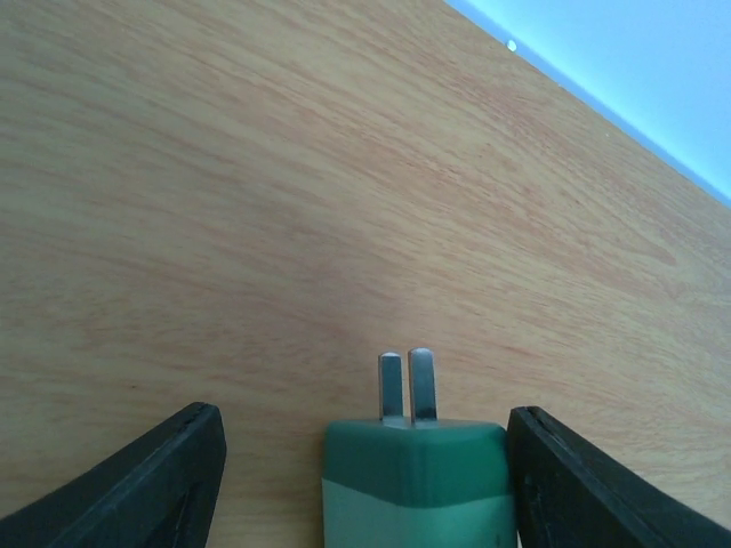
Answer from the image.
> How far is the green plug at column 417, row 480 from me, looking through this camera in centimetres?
It's about 7.8 cm away.
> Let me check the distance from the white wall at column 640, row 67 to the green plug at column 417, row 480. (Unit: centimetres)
My estimate is 26.0 cm.
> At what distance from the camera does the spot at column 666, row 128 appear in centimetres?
The camera is 27.8 cm from the spot at column 666, row 128.
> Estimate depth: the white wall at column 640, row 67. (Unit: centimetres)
Around 24.0 cm.
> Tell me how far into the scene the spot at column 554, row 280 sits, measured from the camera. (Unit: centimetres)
The depth is 18.0 cm.
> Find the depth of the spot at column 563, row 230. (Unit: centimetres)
Around 19.2 cm.
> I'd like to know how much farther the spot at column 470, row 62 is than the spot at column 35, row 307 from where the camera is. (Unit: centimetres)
By about 9.9 cm.
